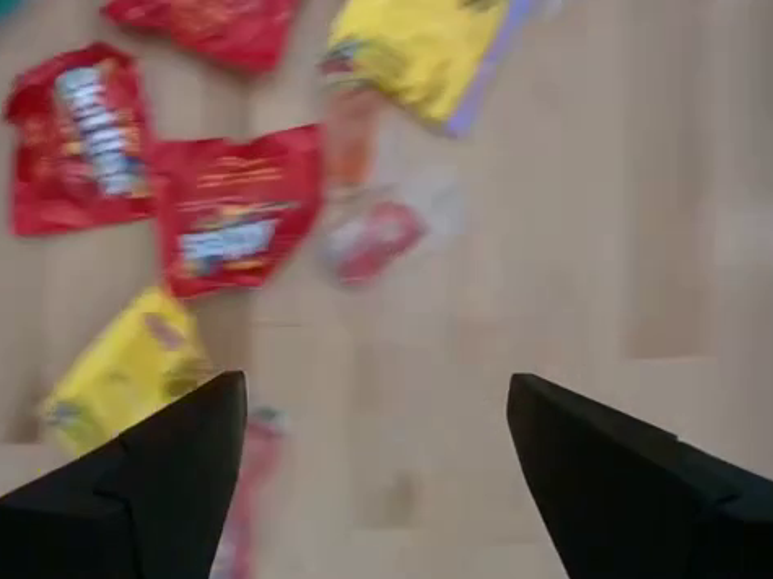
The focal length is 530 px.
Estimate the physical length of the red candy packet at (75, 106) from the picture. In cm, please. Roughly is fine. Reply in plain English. About 8 centimetres.
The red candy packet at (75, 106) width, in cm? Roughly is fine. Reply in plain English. roughly 5 centimetres
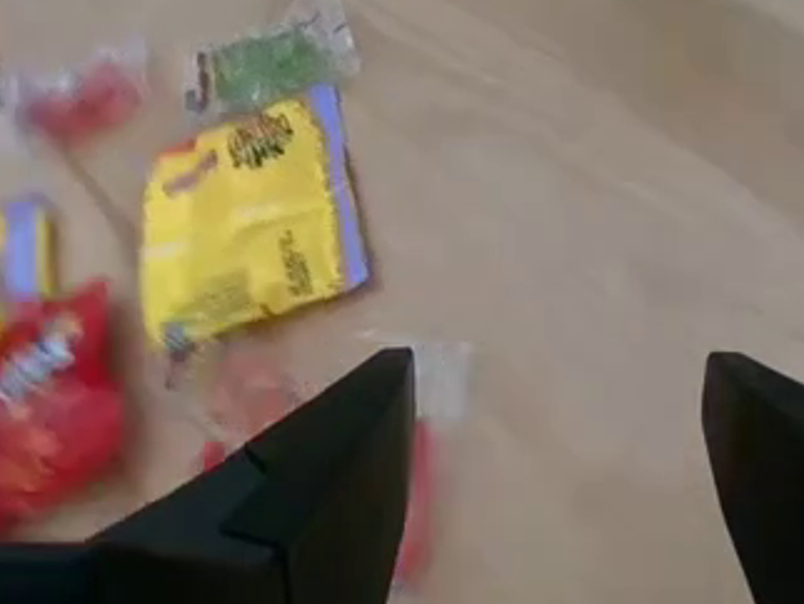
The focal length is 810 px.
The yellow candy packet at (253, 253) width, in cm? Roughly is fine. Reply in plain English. roughly 8 centimetres
